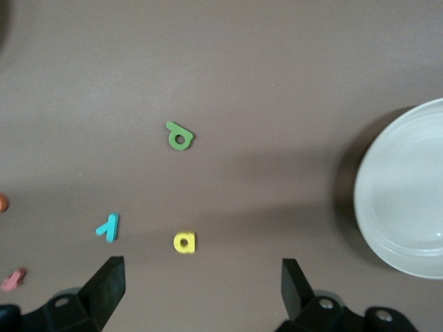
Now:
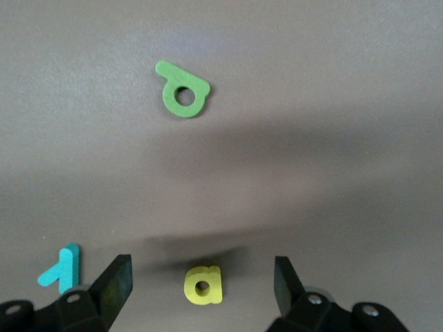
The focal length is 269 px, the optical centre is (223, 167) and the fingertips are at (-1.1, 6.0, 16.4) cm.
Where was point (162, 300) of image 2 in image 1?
[161, 248]
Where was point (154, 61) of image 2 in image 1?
[166, 120]
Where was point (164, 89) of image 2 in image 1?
[169, 135]
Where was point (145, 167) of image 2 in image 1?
[157, 174]
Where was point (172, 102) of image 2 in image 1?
[173, 141]
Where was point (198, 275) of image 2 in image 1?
[182, 235]
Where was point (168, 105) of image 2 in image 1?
[171, 143]
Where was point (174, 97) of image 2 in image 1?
[174, 139]
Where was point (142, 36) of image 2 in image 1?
[160, 108]
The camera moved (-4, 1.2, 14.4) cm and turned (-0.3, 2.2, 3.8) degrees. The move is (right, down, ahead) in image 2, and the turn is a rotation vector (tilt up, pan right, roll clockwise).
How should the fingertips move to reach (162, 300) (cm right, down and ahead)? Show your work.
Match in image 1: (161, 248)
Lens distortion: small
Corrected for the turn = (161, 248) rotated by (0.3, -2.2, -3.8) degrees = (156, 252)
Shift in y = 252 - 300 = -48 px
Pixels from centre = 252 - 167 = 85 px
Depth = (focal length * move down - pixels from centre * move ahead) / shift = (269 * 1.2 - 85 * 14.4) / (-48) = (322.8 - 1224) / (-48) = -901.2 / (-48) = 18.8 cm
Right of the camera: about -4.3 cm
Down from the camera: about 9.5 cm
Offset = (right, down, depth) - fingertips = (-4.3, 9.5, 18.8) - (-1.1, 6.0, 16.4) = (-3.2, 3.5, 2.4) cm
Would the fingertips close on that exact spot? no
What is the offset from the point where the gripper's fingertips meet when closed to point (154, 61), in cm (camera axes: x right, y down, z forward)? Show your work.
Match in image 1: (166, 120)
Lens distortion: small
Corrected for the turn = (166, 120) rotated by (0.3, -2.2, -3.8) degrees = (152, 122)
Shift in y = 122 - 61 = 61 px
Pixels from centre = 122 - 167 = -45 px
Depth = (focal length * move down - pixels from centre * move ahead) / shift = (269 * 1.2 - (-45) * 14.4) / 61 = (322.8 - (-648)) / 61 = 970.8 / 61 = 15.9 cm
Right of the camera = (x - centre x) * depth / focal length = (154 - 223) * 15.9 / 269 = -4.1 cm
Down from the camera = (y - centre y) * depth / focal length = (61 - 167) * 15.9 / 269 = -6.3 cm
Offset = (right, down, depth) - fingertips = (-4.1, -6.3, 15.9) - (-1.1, 6.0, 16.4) = (-3.0, -12.3, -0.5) cm
Would the fingertips close on that exact spot? no
